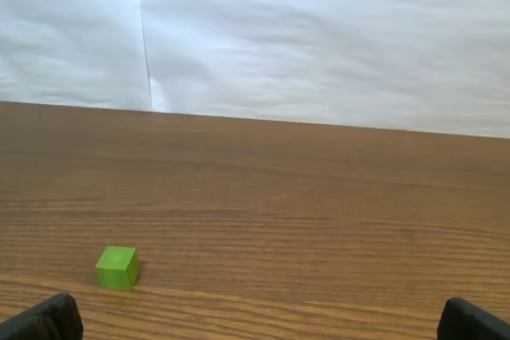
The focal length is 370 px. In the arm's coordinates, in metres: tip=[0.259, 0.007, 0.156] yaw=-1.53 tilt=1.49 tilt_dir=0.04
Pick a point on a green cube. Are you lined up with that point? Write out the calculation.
Green cube: pixel (116, 268)
Spot straight below the gripper: below the image
Gap right in the image ≈ -0.118 m
Gap up in the image ≈ 0.161 m
Image right, in the arm's axes = (cos(yaw), sin(yaw)) = (cos(-1.53), sin(-1.53)) = (0.041, -0.999)
Image up, in the arm's axes = (-sin(yaw), cos(yaw)) = (0.999, 0.041)
Move = gap right × image right + gap up × image up = -0.118 × (0.041, -0.999) + 0.161 × (0.999, 0.041) = (0.156, 0.124) m
Target = tip + move = (0.259, 0.007) + (0.156, 0.124) = (0.415, 0.131) m
Length of the move = √(0.156² + 0.124²) = 0.199 m
Lined up (within 0.02 m)? 0.199 ≥ 0.02, so no
